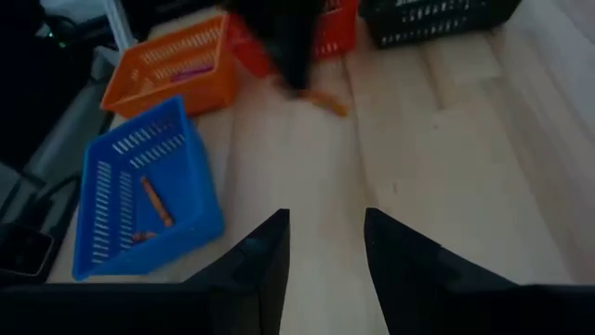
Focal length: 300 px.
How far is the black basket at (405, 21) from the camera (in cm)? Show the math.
Actual span: about 13.1 cm
Edges: (367, 24), (499, 24)
Span in pixels = 499 - 367 = 132 px
Distance = focal length * actual span / span in pixels = 300 * 13.1 / 132 = 29.8 cm
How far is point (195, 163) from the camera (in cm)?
25.7
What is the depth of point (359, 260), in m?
0.222
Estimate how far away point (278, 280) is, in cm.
7.9
